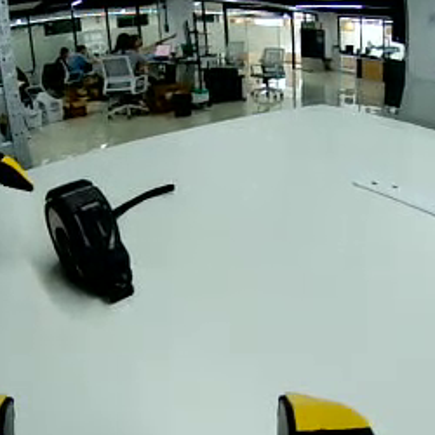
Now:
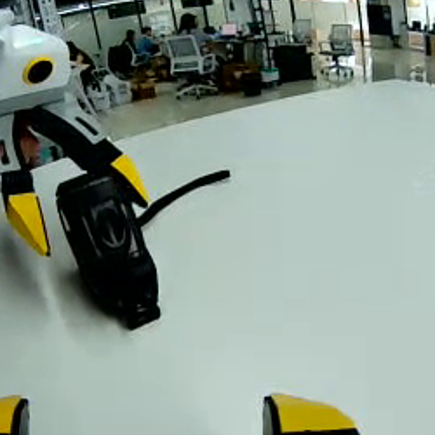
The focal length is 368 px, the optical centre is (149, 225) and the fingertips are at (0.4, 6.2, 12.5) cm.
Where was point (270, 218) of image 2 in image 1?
[212, 223]
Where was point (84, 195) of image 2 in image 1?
[74, 198]
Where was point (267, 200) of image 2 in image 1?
[213, 212]
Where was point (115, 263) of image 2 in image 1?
[99, 251]
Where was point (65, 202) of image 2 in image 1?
[56, 204]
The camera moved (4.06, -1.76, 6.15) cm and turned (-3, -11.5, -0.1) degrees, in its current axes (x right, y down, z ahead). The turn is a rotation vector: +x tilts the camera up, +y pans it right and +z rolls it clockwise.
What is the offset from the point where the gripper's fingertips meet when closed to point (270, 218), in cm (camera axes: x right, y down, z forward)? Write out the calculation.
Match in image 1: (212, 223)
Lens distortion: too large to triangulate
Estimated depth ≈ 32.2 cm
Right of the camera ≈ 11.0 cm
Down from the camera ≈ -0.7 cm
From the fingertips = (right, down, depth) − fingertips = (11.0, -0.7, 32.2) − (0.4, 6.2, 12.5) = (10.6, -6.9, 19.7) cm
Would the fingertips close on that exact spot? no
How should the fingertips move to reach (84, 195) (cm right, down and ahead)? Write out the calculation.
Match in image 1: (74, 198)
Lens distortion: small
Without the rotation = (74, 198) rotated by (3, 11.5, 0.1) degrees = (149, 179)
Shift in x = 149 − 84 = 65 px
Pixels from centre = 149 − 149 = 0 px
Depth = (focal length × move right − pixels from centre × move ahead) ÷ shift = (368 × 4.06 − 0 × 6.15) ÷ 65 = (1494.08 − 0) ÷ 65 = 1494.08 ÷ 65 = 23.0 cm
Right of the camera = (x − centre x) × depth ÷ focal length = (84 − 149) × 23.0 ÷ 368 = -4.1 cm
Down from the camera = (y − centre y) × depth ÷ focal length = (195 − 225) × 23.0 ÷ 368 = -1.9 cm
From the fingertips = (right, down, depth) − fingertips = (-4.1, -1.9, 23.0) − (0.4, 6.2, 12.5) = (-4.5, -8.1, 10.5) cm
Would the fingertips close on that exact spot? no
